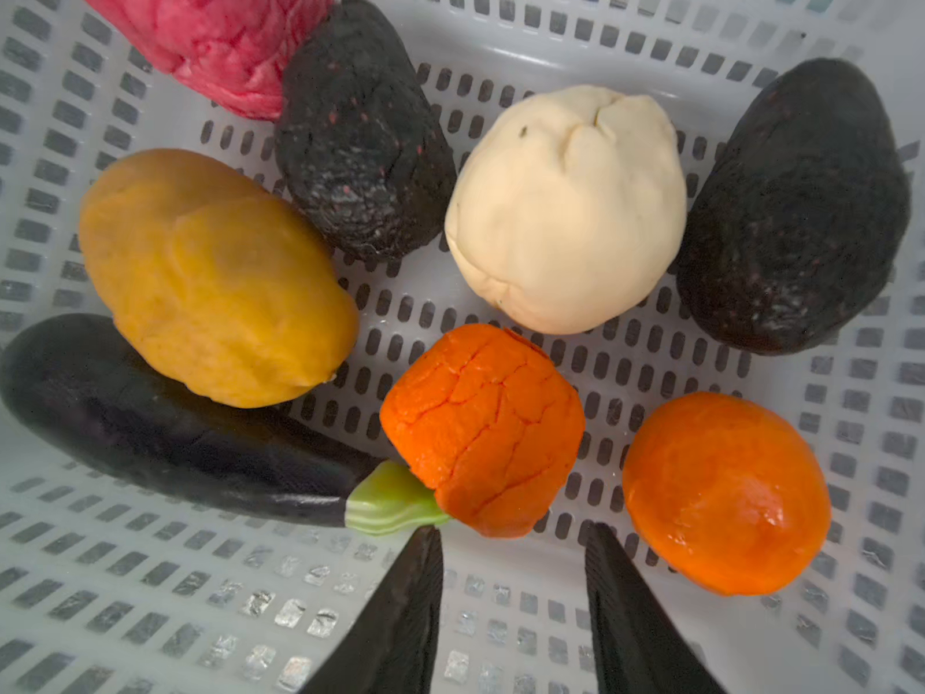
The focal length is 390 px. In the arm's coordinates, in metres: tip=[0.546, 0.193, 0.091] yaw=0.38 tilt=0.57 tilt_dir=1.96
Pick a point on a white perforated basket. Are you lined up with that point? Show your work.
White perforated basket: pixel (132, 591)
Where the gripper would land: (510, 526)
Error right in the image ≈ -0.107 m
Error up in the image ≈ -0.017 m
Image right, in the arm's axes = (cos(yaw), sin(yaw)) = (cos(0.38), sin(0.38)) = (0.929, 0.371)
Image up, in the arm's axes = (-sin(yaw), cos(yaw)) = (-0.371, 0.929)
Move = error right × image right + error up × image up = -0.107 × (0.929, 0.371) + (-0.017) × (-0.371, 0.929) = (-0.093, -0.055) m
Target = tip + move = (0.546, 0.193) + (-0.093, -0.055) = (0.453, 0.138) m
Distance to move = √((-0.093)² + (-0.055)²) = 0.108 m
Lined up (within 0.02 m)? 0.108 ≥ 0.02, so no
